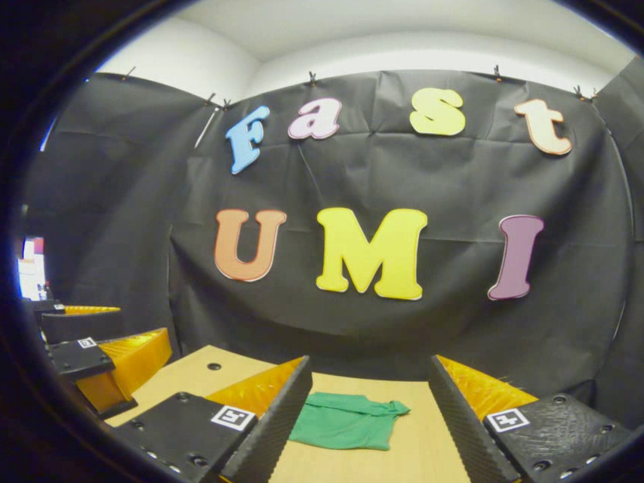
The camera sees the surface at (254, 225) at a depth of 35.4in.
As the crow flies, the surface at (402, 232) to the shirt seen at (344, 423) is 25.2in.
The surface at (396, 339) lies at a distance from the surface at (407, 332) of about 1.8in.
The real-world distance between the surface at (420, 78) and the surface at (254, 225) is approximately 38.0in.
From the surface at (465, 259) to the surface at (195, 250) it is 40.8in.
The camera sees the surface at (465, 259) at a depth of 24.3in.
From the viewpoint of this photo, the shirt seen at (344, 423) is 17.3in away.
